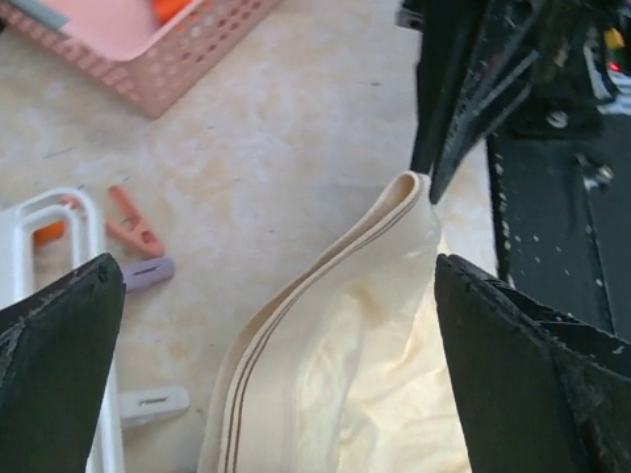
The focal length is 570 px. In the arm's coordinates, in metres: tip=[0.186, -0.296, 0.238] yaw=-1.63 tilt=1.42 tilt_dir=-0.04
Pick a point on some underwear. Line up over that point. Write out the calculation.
Underwear: pixel (331, 421)
Spot straight below the gripper: (308, 392)
Gap right in the image ≈ 0.010 m
Gap up in the image ≈ -0.009 m
Image right, in the arm's axes = (cos(yaw), sin(yaw)) = (cos(-1.63), sin(-1.63)) = (-0.059, -0.998)
Image up, in the arm's axes = (-sin(yaw), cos(yaw)) = (0.998, -0.059)
Move = gap right · image right + gap up · image up = 0.010 · (-0.059, -0.998) + (-0.009) · (0.998, -0.059) = (-0.010, -0.009) m
Target = tip + move = (0.186, -0.296) + (-0.010, -0.009) = (0.176, -0.305) m
Length of the move = √((-0.010)² + (-0.009)²) = 0.013 m
Lined up before the move (within 0.02 m)? 0.013 < 0.02, so yes
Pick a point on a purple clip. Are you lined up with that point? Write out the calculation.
Purple clip: pixel (146, 272)
Spot straight below the gripper: (308, 392)
Gap right in the image ≈ -0.108 m
Gap up in the image ≈ 0.091 m
Image right, in the arm's axes = (cos(yaw), sin(yaw)) = (cos(-1.63), sin(-1.63)) = (-0.059, -0.998)
Image up, in the arm's axes = (-sin(yaw), cos(yaw)) = (0.998, -0.059)
Move = gap right · image right + gap up · image up = -0.108 · (-0.059, -0.998) + 0.091 · (0.998, -0.059) = (0.097, 0.102) m
Target = tip + move = (0.186, -0.296) + (0.097, 0.102) = (0.283, -0.194) m
Length of the move = √(0.097² + 0.102²) = 0.141 m
Lined up (within 0.02 m)? 0.141 ≥ 0.02, so no
